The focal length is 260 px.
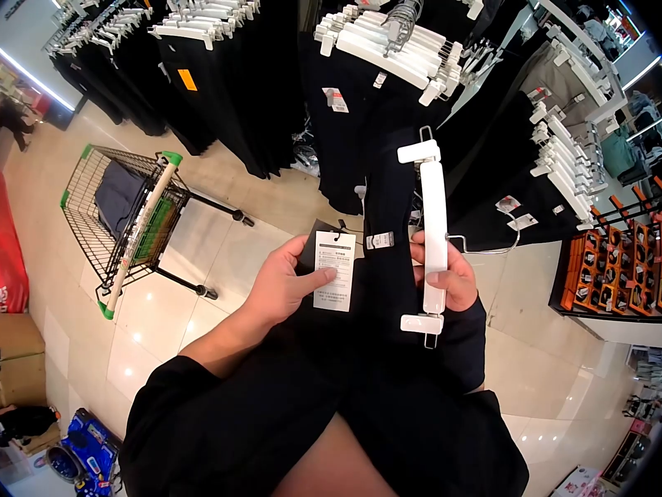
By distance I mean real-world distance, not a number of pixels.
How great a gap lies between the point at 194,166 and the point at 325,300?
1698 millimetres

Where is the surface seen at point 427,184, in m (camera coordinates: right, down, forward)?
(0.130, -0.085, 0.319)

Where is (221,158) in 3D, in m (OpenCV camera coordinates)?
(-0.759, -0.632, 1.589)

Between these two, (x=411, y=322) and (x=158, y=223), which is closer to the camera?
(x=411, y=322)

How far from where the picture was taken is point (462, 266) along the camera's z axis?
1.009 ft

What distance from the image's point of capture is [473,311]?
309 millimetres

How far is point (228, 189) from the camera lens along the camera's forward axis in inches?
61.45

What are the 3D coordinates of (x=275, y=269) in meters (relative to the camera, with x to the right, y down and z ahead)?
(-0.070, 0.027, 0.318)

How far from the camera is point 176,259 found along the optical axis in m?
1.386

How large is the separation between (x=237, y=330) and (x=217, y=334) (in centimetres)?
3.8

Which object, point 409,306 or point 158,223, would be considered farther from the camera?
point 158,223

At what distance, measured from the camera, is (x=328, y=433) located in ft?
0.614

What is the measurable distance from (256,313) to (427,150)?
32.0cm

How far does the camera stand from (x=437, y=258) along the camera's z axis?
0.315m

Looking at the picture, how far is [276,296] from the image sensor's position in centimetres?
31.2

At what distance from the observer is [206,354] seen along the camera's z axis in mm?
319

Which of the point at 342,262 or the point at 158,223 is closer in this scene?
the point at 342,262

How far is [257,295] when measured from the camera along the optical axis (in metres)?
0.319

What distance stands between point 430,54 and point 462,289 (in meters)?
0.485

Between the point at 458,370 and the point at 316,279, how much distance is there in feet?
0.873

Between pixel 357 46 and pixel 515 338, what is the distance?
6.593 feet
